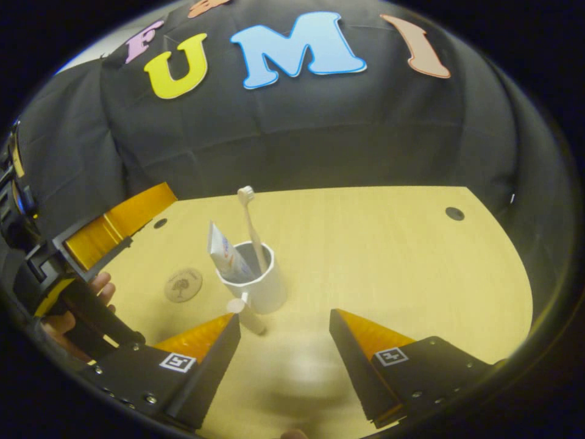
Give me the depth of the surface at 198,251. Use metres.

0.415m

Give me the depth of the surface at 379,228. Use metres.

0.380m

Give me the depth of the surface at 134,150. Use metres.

0.654m

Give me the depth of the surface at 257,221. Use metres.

0.481m

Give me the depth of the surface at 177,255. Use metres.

0.412m

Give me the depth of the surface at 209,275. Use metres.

0.347m

